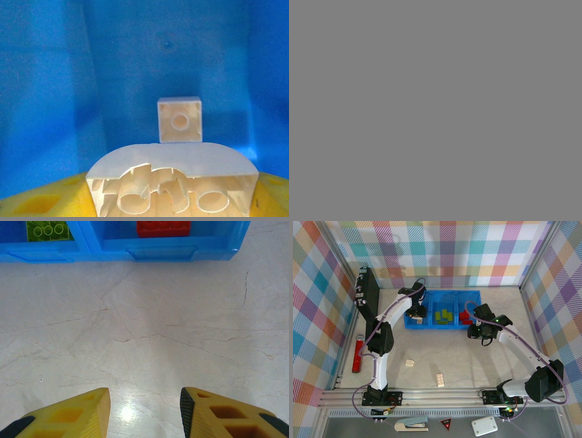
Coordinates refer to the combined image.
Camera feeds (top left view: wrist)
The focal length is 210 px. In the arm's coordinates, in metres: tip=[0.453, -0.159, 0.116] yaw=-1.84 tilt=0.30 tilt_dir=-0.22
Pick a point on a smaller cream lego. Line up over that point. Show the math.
Smaller cream lego: at (179, 119)
Going straight down, the gripper lands at: (172, 183)
Offset right in the picture: about 0.005 m
Offset up in the picture: about 0.013 m
Picture right, in the arm's axes = (cos(yaw), sin(yaw)) = (cos(-1.84), sin(-1.84)) = (-0.266, -0.964)
Picture up, in the arm's axes = (-sin(yaw), cos(yaw)) = (0.964, -0.266)
Move = offset right * picture right + offset up * picture up = 0.005 * (-0.266, -0.964) + 0.013 * (0.964, -0.266) = (0.011, -0.008) m
New position = tip + move = (0.453, -0.159) + (0.011, -0.008) = (0.464, -0.167) m
Length of the move = sqrt(0.011^2 + (-0.008)^2) = 0.014 m
Already lined up (within 0.02 m)? 0.014 < 0.02, so yes
